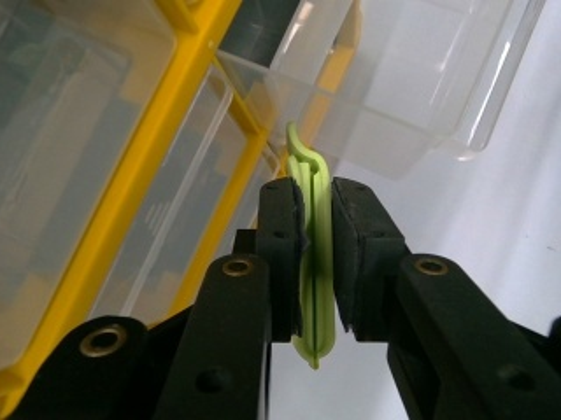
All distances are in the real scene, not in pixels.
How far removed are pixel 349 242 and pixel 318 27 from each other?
21.1 cm

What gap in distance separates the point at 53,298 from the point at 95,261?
1.8 cm

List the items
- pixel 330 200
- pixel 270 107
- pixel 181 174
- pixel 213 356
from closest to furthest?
pixel 213 356
pixel 330 200
pixel 181 174
pixel 270 107

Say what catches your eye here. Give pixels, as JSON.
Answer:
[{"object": "clear drawer", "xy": [407, 79]}]

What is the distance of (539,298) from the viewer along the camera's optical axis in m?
0.29

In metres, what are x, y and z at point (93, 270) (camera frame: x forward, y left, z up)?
(0.124, 0.061, -0.020)

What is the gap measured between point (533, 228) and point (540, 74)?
0.431ft

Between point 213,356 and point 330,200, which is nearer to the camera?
point 213,356

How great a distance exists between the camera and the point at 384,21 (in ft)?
1.12

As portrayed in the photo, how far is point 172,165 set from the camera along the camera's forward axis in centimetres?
14.3

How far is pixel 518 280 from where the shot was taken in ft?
0.96

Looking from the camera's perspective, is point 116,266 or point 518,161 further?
point 518,161

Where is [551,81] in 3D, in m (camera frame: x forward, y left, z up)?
(0.311, -0.227, 0.108)

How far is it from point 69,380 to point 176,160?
0.10 metres

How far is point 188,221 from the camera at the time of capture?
0.637 feet

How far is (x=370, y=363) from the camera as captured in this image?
30.2 centimetres

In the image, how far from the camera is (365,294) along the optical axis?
0.08 meters

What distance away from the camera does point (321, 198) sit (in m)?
0.10
